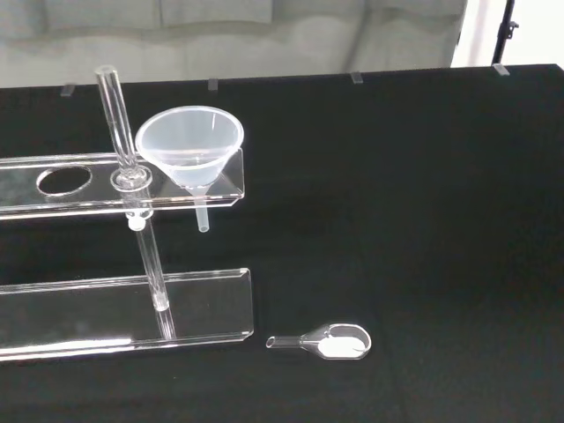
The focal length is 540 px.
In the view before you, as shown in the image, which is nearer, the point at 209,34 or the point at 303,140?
the point at 303,140

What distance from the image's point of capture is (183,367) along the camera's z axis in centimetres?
54.3

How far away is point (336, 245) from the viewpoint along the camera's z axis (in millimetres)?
675

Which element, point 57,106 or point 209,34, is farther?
point 209,34

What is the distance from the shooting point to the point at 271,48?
4.125 ft

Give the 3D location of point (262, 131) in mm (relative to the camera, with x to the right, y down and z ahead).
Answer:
(-37, -132, 876)

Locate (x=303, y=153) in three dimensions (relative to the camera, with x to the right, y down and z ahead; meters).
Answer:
(0.029, -0.091, 0.828)

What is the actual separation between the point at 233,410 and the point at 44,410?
0.582 ft

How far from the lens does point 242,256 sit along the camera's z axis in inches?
25.98

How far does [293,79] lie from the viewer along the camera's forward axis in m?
1.01

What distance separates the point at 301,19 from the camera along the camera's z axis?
4.009ft

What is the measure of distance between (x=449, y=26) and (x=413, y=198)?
0.71 m

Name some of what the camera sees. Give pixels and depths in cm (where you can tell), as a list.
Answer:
- black cloth [423,221]: 70.9 cm
- funnel [191,146]: 48.7 cm
- small clear scoop [325,340]
- base plate [124,304]: 60.4 cm

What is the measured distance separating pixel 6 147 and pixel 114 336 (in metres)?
0.43

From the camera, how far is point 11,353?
55.7 cm

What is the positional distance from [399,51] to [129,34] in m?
0.63

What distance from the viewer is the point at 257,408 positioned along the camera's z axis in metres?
0.51

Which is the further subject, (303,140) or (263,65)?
(263,65)
